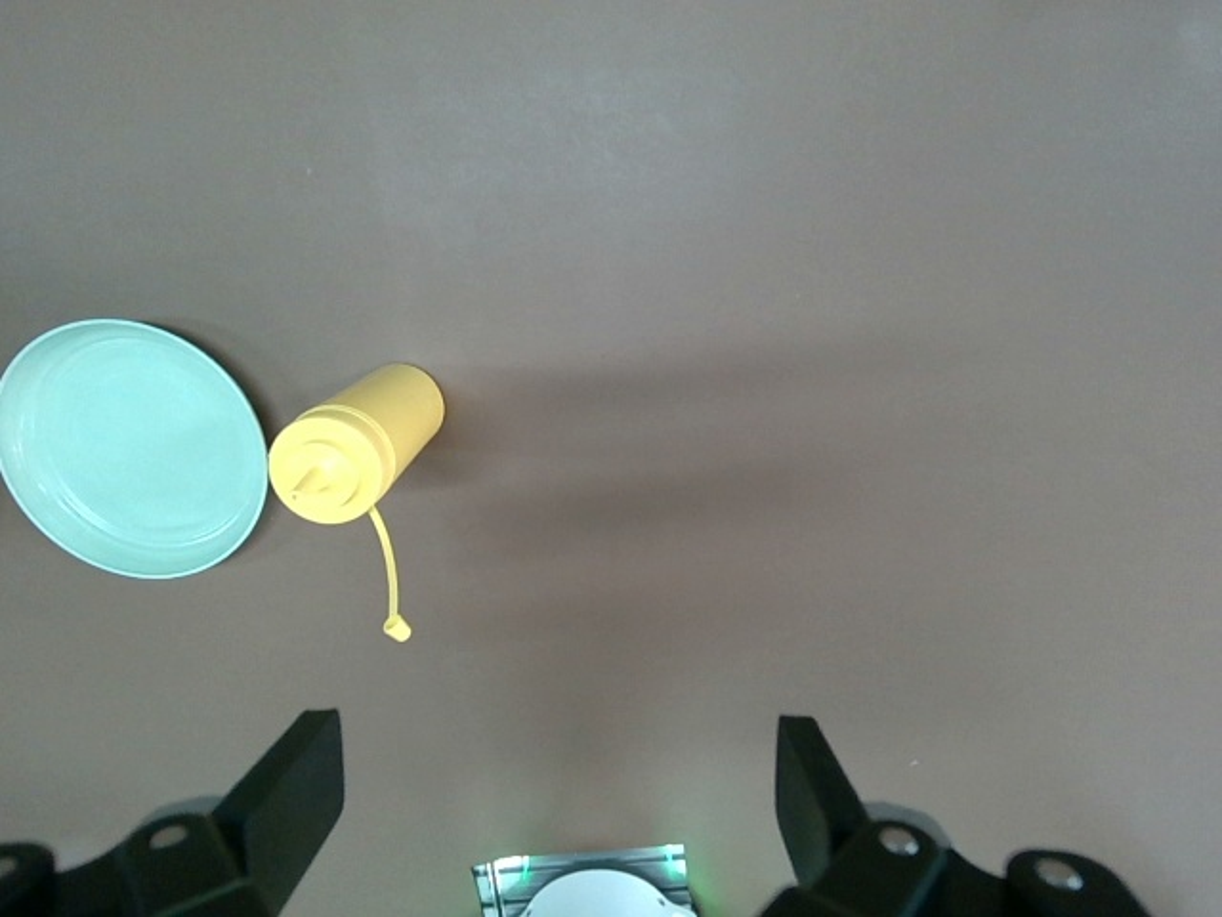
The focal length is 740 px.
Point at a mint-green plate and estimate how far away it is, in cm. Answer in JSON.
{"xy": [134, 453], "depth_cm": 56.0}
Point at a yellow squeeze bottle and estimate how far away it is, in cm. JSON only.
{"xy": [333, 463], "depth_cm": 39.1}
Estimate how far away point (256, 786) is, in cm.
11.9
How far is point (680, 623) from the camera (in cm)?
61.2
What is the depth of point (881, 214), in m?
0.518
